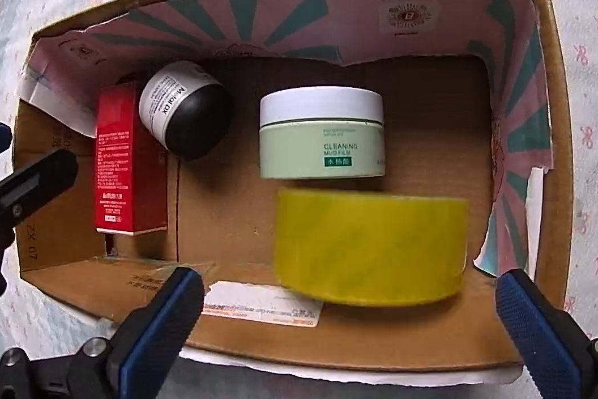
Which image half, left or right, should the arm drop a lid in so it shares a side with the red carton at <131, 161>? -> left
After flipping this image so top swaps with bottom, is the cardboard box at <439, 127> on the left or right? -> right
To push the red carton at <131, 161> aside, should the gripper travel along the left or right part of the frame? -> left
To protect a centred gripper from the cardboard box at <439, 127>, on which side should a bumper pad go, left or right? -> right
